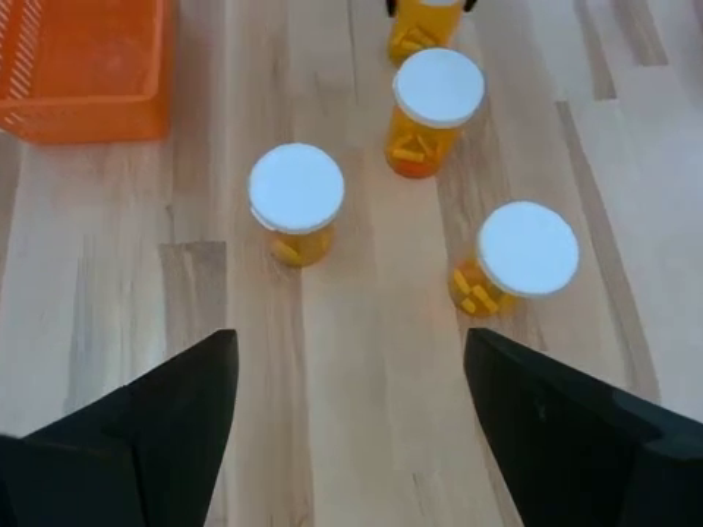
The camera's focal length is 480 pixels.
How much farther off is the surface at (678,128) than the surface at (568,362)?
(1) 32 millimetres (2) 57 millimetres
(2) 57 millimetres

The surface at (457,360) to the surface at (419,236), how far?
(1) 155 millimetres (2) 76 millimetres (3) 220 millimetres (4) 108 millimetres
(2) 76 millimetres

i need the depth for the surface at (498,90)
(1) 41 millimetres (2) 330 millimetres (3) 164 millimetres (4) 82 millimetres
(2) 330 millimetres

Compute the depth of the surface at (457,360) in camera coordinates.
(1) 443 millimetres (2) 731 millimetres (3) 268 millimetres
(3) 268 millimetres

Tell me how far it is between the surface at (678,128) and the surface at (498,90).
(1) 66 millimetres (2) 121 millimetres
(2) 121 millimetres

